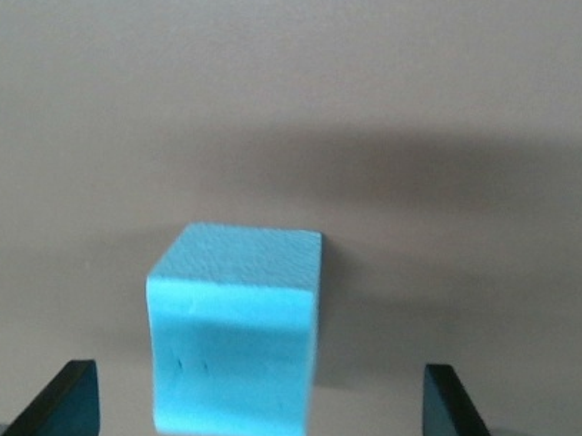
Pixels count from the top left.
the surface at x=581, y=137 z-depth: 0.227 m.
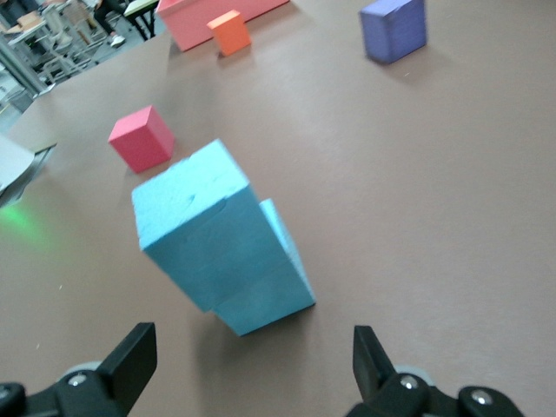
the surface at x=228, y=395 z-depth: 0.221 m.
